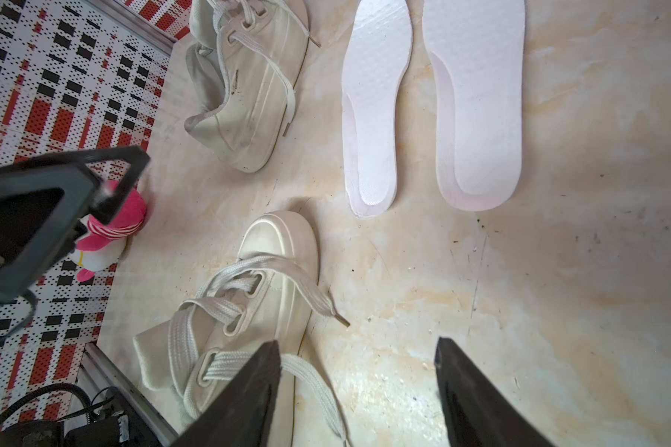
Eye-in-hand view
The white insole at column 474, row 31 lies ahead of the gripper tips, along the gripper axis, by 203mm.
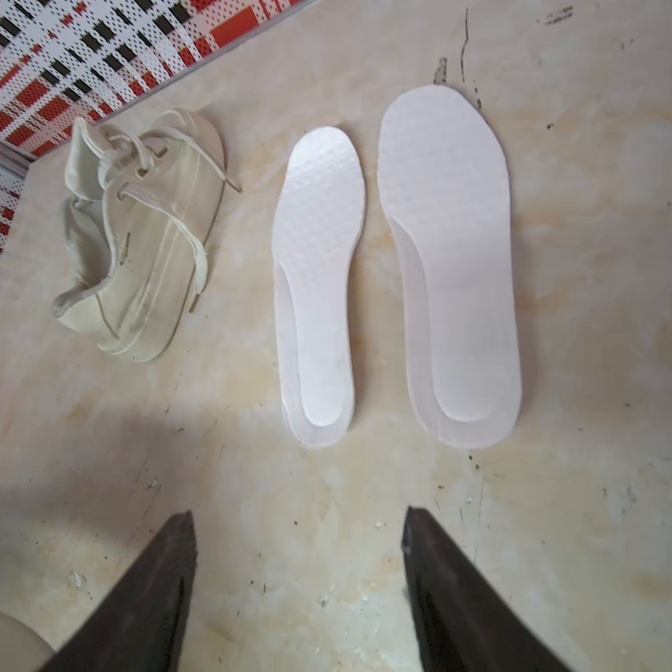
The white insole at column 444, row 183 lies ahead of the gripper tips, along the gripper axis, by 211mm.
